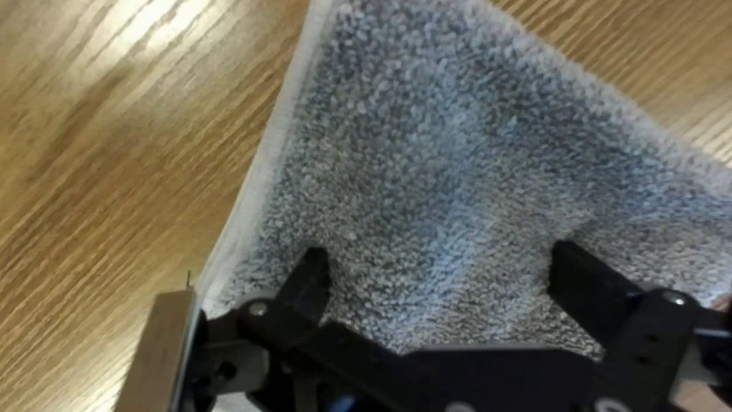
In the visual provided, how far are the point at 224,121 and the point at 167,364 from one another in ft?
0.279

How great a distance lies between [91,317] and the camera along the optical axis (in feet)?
0.558

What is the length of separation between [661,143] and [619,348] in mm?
88

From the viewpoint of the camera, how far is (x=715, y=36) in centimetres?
13.8

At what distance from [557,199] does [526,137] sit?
0.026m

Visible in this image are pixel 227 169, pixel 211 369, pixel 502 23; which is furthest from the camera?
pixel 227 169

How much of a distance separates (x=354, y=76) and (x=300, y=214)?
5.1cm

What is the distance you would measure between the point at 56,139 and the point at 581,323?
0.188 meters

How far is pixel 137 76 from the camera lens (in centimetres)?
13.9

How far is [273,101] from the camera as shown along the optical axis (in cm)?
14.3

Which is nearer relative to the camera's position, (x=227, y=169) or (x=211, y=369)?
(x=211, y=369)

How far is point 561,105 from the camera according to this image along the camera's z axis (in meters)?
0.137

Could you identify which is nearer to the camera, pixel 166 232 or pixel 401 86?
pixel 401 86

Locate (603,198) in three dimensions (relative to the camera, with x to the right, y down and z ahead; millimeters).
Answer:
(83, -3, 148)

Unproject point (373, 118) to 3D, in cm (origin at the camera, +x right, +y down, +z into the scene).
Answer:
(0.2, -2.9, 13.7)

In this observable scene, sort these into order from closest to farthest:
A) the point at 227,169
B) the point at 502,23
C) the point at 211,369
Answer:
the point at 211,369, the point at 502,23, the point at 227,169

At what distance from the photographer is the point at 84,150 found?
0.482 ft

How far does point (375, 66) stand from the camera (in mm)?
131

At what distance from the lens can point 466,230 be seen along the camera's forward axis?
0.151 m

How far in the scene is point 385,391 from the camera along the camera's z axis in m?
0.077

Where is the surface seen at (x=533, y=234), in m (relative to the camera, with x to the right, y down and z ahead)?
(0.060, 0.010, 0.153)

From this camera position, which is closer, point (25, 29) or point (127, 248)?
point (25, 29)

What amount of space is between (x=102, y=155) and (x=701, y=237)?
215mm
